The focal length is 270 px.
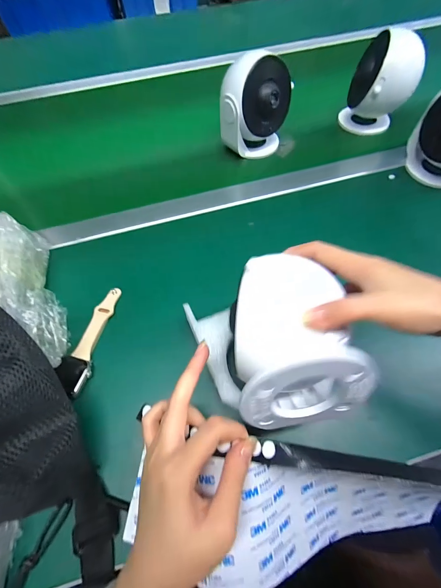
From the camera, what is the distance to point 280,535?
200 mm

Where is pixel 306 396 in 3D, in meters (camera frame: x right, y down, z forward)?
(0.071, 0.085, 0.222)

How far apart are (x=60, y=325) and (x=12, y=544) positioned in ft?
0.580

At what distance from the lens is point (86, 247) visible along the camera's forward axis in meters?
0.384

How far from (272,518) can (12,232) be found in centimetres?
36.7

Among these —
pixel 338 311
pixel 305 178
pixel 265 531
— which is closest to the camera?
pixel 338 311

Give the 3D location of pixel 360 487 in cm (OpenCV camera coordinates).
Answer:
(12.3, 17.0, 23.5)

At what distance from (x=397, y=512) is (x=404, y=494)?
2.2 cm

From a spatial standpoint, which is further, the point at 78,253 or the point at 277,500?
the point at 78,253

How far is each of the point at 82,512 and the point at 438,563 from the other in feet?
1.495

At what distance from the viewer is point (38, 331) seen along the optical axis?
0.869 ft

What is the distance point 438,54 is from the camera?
43.03 inches

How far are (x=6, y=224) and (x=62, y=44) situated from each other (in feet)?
3.038

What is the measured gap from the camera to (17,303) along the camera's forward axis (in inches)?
10.57

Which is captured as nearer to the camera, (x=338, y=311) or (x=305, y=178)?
(x=338, y=311)

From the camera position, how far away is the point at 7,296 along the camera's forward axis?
0.266 metres

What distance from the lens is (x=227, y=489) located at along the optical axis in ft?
0.544

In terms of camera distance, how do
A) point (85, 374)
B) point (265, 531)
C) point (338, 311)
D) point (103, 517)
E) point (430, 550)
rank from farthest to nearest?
point (430, 550) > point (85, 374) > point (103, 517) > point (265, 531) > point (338, 311)

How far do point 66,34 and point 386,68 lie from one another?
974 mm

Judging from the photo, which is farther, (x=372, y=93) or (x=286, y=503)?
(x=372, y=93)

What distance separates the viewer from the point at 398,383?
0.464 meters

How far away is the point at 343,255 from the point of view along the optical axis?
0.209 metres

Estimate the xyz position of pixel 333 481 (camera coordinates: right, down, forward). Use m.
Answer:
(0.095, 0.157, 0.224)
